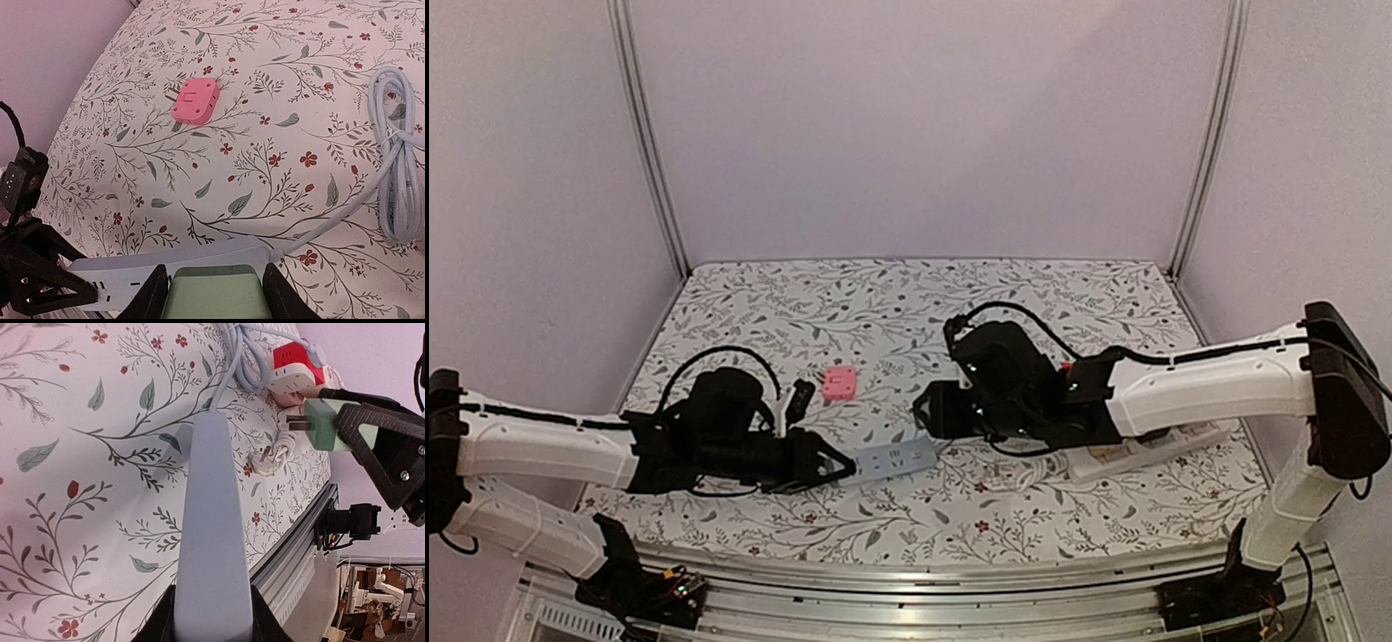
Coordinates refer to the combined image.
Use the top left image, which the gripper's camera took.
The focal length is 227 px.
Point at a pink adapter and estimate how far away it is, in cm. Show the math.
Pixel: (195, 99)
Opposite edges: (187, 124), (206, 77)
Span in the image = sqrt((206 - 187)^2 + (124 - 77)^2) = 51 px
Actual span: about 6.8 cm
Depth = focal length * actual span / span in the image = 227 * 6.8 / 51 = 30.3 cm
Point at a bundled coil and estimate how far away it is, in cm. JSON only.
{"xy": [398, 166], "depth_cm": 15.9}
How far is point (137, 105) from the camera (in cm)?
36.0
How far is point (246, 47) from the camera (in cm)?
30.5
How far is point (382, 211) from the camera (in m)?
0.160
